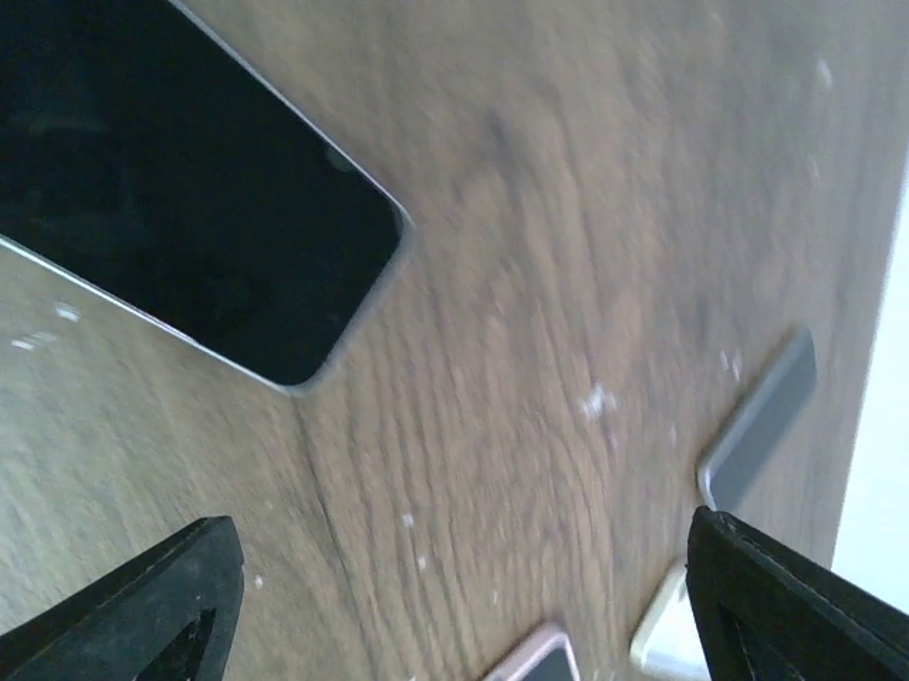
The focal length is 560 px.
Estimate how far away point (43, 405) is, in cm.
14.8
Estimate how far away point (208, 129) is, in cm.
14.6
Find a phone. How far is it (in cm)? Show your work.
Position in the image: (165, 180)
Edge pixels: (110, 299), (239, 56)
Span in the image = √((239 - 110)² + (299 - 56)²) = 275 px
True span ≈ 7.3 cm
Depth = focal length · true span / span in the image = 560 · 7.3 / 275 = 14.9 cm
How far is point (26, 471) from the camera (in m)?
0.150
